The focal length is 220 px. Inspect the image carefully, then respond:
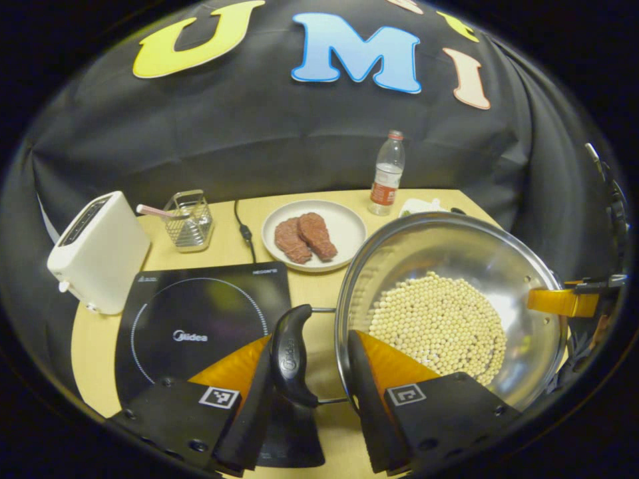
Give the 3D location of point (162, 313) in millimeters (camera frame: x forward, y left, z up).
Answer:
(225, 224, -121)

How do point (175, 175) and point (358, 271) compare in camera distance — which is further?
point (175, 175)

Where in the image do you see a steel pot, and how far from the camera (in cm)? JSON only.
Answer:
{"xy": [448, 260], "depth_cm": 23.3}

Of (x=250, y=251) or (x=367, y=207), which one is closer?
(x=250, y=251)

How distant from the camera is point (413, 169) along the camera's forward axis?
55.6 centimetres

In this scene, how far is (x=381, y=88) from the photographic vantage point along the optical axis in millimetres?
364

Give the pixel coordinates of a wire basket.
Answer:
[190, 220]

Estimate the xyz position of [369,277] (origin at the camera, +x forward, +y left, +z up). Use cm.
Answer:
(19.3, -4.8, -4.1)

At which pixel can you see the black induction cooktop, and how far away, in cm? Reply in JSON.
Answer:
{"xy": [196, 319], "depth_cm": 22.7}

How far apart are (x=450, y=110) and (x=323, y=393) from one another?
29.99 inches

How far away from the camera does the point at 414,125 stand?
449 millimetres

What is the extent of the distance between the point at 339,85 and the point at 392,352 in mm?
535

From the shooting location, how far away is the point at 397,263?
8.61 inches

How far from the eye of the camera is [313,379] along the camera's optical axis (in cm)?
21.8

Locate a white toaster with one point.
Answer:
[100, 250]

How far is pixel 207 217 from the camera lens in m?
0.426

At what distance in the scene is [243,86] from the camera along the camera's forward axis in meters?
0.318

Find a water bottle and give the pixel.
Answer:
[387, 172]

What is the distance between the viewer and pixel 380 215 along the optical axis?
0.497m

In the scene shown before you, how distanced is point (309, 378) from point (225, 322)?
0.137m

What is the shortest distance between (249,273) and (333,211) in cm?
26.3

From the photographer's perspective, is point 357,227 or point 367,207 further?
point 367,207
